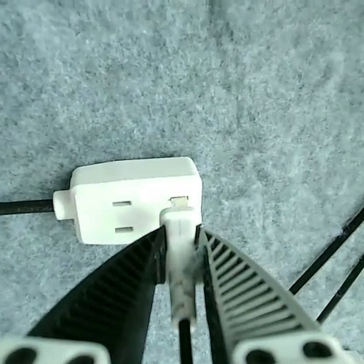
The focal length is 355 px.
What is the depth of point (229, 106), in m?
0.148
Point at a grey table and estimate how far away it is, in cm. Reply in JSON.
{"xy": [292, 95], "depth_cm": 15.4}
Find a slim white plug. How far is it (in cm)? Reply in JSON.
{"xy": [180, 271], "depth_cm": 12.1}
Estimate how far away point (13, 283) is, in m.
0.158
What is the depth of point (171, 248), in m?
0.124
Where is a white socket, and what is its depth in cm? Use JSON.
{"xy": [120, 185], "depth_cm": 13.2}
